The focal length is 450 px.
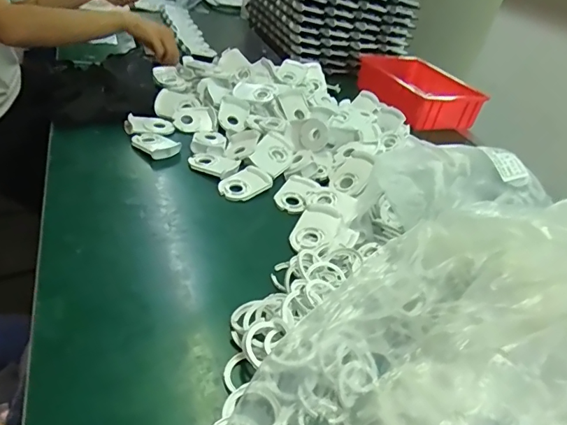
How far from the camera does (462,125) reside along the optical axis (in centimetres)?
114.8

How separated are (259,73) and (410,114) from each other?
392 millimetres

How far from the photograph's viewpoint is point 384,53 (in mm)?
1356

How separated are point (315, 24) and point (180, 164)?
27.23 inches

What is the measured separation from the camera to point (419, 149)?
2.135 feet

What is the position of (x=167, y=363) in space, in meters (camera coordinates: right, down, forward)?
(-0.111, 0.144, 0.428)

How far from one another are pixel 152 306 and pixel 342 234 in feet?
0.88

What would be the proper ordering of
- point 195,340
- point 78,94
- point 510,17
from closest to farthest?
point 195,340, point 78,94, point 510,17

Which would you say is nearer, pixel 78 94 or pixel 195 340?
pixel 195 340

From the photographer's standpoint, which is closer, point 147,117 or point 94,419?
point 94,419

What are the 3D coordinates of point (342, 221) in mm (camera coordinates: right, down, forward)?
(82, 13, 625)

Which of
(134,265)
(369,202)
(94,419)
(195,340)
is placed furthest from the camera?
(369,202)

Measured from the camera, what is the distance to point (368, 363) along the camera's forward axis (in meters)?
0.44

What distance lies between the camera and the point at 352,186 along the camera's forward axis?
69.9 centimetres

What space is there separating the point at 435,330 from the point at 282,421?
168 mm

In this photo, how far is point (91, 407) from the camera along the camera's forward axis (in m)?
0.37

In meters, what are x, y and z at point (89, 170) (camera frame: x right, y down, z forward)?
(-0.284, -0.061, 0.656)

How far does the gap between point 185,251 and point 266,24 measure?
1091 mm

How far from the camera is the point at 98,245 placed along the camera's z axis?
534 millimetres

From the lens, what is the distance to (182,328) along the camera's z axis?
46.7cm

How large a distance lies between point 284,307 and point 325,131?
1.418ft

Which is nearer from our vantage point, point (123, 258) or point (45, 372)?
point (45, 372)

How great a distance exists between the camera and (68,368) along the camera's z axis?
401 millimetres
